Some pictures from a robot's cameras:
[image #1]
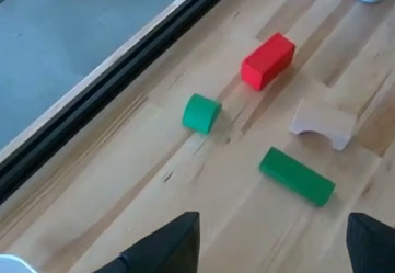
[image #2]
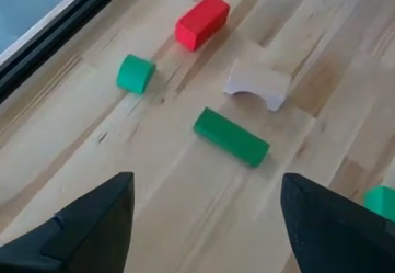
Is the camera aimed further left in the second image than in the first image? No
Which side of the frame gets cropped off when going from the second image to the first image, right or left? Right
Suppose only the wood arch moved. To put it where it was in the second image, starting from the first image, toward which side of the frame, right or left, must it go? Left
